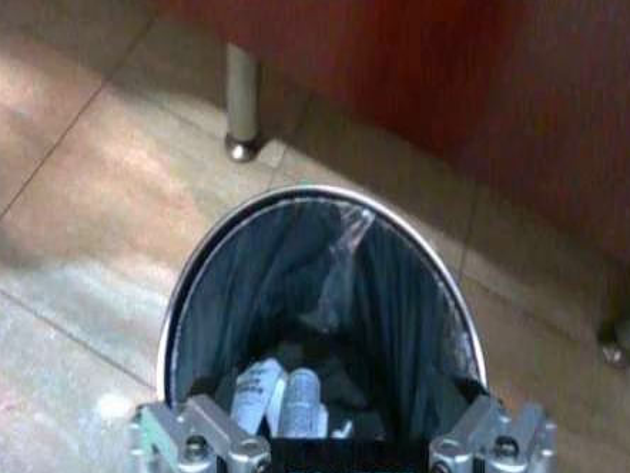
Q: How much farther from the camera is the surface at 181,84 than the surface at 520,153?
A) 31.1 centimeters B) 13.1 centimeters C) 20.2 centimeters D) 8.5 centimeters
A: A)
Q: How much farther from the camera is the surface at 563,442 than the surface at 362,23?
A) 14.9 centimeters B) 28.8 centimeters C) 7.7 centimeters
A: A)
Q: depth of the surface at 290,93
A) 82.6 centimeters B) 45.3 centimeters C) 274.8 centimeters D) 150.7 centimeters
A: A)
Q: Please report the distance between the lens and the surface at 188,170.
A) 164.5 centimeters B) 75.4 centimeters C) 34.5 centimeters
A: B)
Q: Say the depth of the surface at 596,324.
A) 71.2 centimeters B) 37.2 centimeters C) 19.4 centimeters D) 136.5 centimeters
A: A)
Q: I'd like to know the distance between the surface at 520,153 and the surface at 563,442.
A) 33.6 centimeters B) 15.3 centimeters
A: A)
